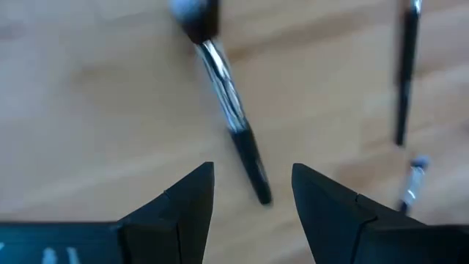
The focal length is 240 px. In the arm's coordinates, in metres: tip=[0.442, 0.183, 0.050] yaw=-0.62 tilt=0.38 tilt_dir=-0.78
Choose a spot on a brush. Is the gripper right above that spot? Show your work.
Brush: pixel (228, 103)
Spot straight below the gripper: (236, 150)
Offset right in the picture ≈ -0.005 m
Offset up in the picture ≈ 0.027 m
Picture right, in the arm's axes = (cos(yaw), sin(yaw)) = (cos(-0.62), sin(-0.62)) = (0.814, -0.581)
Picture up, in the arm's axes = (-sin(yaw), cos(yaw)) = (0.581, 0.814)
Move = offset right · picture right + offset up · picture up = -0.005 · (0.814, -0.581) + 0.027 · (0.581, 0.814) = (0.012, 0.025) m
Target = tip + move = (0.442, 0.183) + (0.012, 0.025) = (0.454, 0.208) m
Length of the move = √(0.012² + 0.025²) = 0.028 m
Lined up (within 0.02 m)? 0.028 ≥ 0.02, so no
